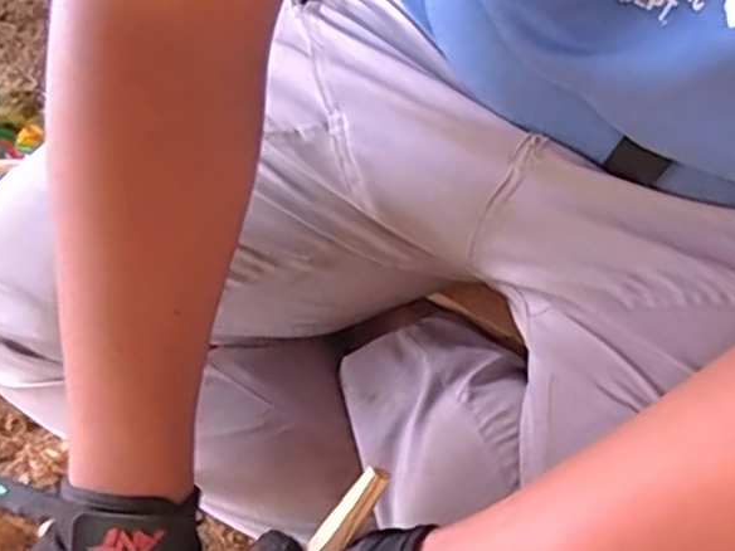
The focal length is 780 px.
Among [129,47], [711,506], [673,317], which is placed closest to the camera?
[711,506]

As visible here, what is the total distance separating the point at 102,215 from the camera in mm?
325

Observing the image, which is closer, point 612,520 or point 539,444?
point 612,520

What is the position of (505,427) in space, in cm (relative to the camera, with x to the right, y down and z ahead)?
(7.3, 8.0, 41.5)

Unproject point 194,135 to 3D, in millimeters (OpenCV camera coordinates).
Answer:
(-77, -62, 344)

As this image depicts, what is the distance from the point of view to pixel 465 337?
0.506 meters

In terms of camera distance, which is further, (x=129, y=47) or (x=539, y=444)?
(x=539, y=444)

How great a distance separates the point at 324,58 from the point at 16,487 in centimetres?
38.9

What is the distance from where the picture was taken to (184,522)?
0.369 metres

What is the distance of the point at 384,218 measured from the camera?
0.448 metres

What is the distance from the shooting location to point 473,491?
1.283 ft

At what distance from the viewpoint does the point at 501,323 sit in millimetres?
502

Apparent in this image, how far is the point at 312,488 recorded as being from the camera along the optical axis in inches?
18.70

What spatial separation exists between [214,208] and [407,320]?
7.82 inches

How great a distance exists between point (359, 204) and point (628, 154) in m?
0.152

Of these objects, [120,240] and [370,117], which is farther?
[370,117]

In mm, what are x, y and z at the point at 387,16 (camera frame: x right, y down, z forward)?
(12, -162, 490)

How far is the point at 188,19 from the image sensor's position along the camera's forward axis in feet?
1.066

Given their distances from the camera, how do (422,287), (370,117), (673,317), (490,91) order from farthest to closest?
(422,287)
(370,117)
(490,91)
(673,317)

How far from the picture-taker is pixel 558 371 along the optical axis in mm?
386

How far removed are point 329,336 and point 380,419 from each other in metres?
0.070

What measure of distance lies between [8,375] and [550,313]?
33.6 centimetres

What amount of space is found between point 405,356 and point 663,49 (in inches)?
10.27
